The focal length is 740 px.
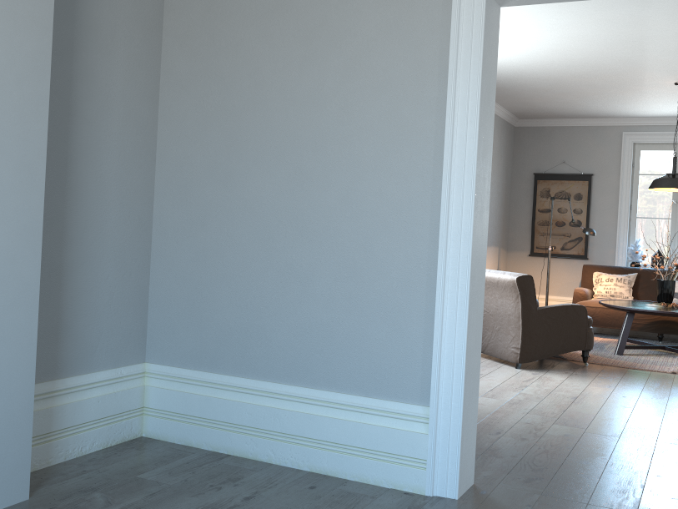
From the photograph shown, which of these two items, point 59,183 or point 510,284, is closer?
point 59,183

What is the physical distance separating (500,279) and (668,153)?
4413 millimetres

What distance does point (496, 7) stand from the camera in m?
3.09

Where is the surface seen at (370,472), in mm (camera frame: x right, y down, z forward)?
(135, 925, 3153)

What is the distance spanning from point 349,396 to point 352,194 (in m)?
0.88

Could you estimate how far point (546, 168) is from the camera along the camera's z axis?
9.93 metres

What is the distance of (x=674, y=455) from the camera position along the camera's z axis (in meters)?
3.79

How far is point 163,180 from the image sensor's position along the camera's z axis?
3.71m

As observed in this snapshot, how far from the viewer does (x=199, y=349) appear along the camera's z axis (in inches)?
142

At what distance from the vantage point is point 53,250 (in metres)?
3.21

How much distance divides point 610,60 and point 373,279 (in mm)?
4468

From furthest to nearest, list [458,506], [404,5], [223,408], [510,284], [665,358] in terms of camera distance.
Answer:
[665,358], [510,284], [223,408], [404,5], [458,506]

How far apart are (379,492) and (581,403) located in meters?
2.37

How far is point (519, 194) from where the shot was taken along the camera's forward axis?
10093 mm

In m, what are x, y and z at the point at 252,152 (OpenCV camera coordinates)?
(-0.41, -0.48, 3.47)

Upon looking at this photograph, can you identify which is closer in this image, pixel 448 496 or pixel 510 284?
pixel 448 496

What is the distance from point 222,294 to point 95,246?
2.01 feet

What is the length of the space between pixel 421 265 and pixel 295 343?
705 millimetres

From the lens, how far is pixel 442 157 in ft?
10.00

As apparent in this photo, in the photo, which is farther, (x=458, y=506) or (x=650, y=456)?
(x=650, y=456)

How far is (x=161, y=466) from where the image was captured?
326cm

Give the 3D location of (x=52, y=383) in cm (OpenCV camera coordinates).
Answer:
(-123, 55, 324)

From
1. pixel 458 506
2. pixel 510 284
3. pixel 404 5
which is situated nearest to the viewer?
pixel 458 506
